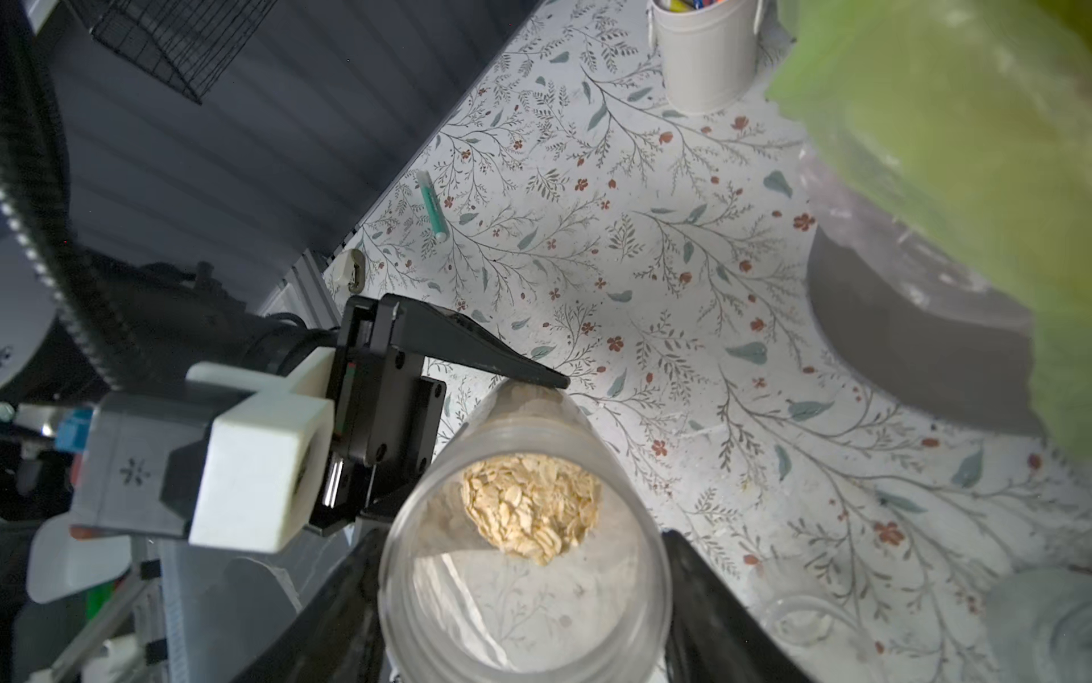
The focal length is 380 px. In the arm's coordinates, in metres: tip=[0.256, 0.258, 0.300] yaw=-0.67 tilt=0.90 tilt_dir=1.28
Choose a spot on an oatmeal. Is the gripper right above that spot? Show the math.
Oatmeal: at (533, 510)
Spot straight below the gripper: (587, 535)
Error right in the picture ~ -0.018 m
Error up in the picture ~ 0.007 m
Picture right, in the arm's axes = (cos(yaw), sin(yaw)) = (cos(-0.67), sin(-0.67)) = (0.784, -0.621)
Picture up, in the arm's axes = (-sin(yaw), cos(yaw)) = (0.621, 0.784)
Move = error right * picture right + error up * picture up = -0.018 * (0.784, -0.621) + 0.007 * (0.621, 0.784) = (-0.010, 0.017) m
Target = tip + move = (0.256, 0.258) + (-0.010, 0.017) = (0.246, 0.275) m
Length of the move = sqrt((-0.010)**2 + 0.017**2) = 0.01972 m
Lined up (within 0.02 m)? 0.01972 < 0.02, so yes
